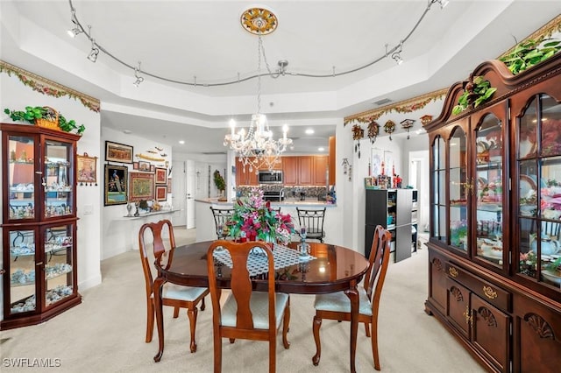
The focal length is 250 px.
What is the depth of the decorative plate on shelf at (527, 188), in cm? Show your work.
Endpoints: (527, 175), (527, 198)
True size ≈ 14.6 cm
Size in pixels = 198 - 175 = 23 px
Distance = focal length × true size / size in pixels = 250 × 14.6 / 23 = 158.7 cm
